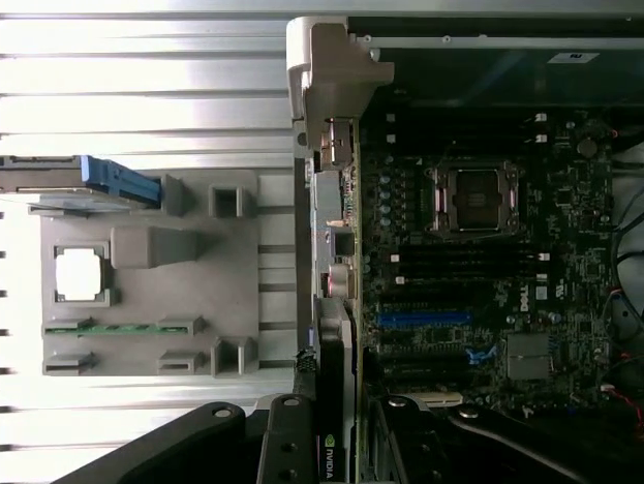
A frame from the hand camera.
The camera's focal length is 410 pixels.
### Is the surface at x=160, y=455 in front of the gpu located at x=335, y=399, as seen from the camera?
yes

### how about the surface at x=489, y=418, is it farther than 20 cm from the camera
no

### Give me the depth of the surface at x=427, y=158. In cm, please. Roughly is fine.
41 cm or so.

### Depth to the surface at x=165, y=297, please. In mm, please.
I'd estimate 413 mm.

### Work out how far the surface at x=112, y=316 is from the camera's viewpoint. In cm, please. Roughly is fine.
It's roughly 41 cm from the lens.

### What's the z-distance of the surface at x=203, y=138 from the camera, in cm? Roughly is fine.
It's about 42 cm away.

